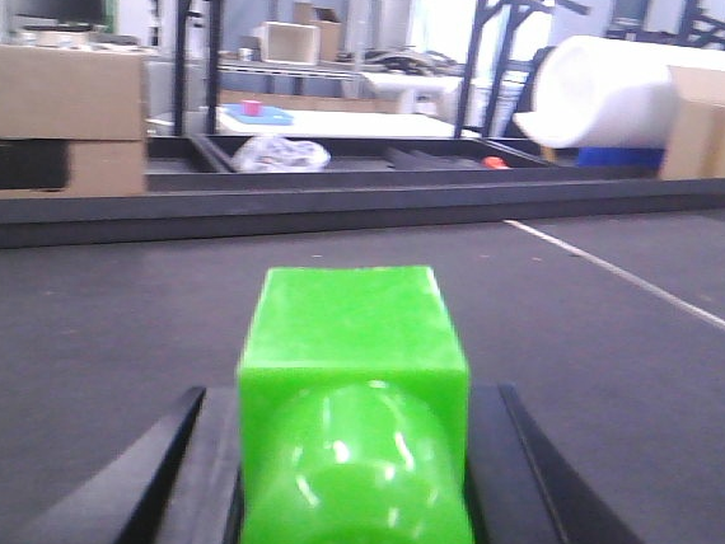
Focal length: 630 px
The camera sees the green block near [352, 328] at a depth of 3.9 inches.
A straight line from pixel [668, 228] to pixel [667, 369] would be 25.4 inches long.
The distance from the camera to pixel [294, 483] is 3.2 inches.
The z-distance from the camera to pixel [234, 211] is 39.9 inches.
The distance between the lens and pixel [668, 228] is 53.4 inches.
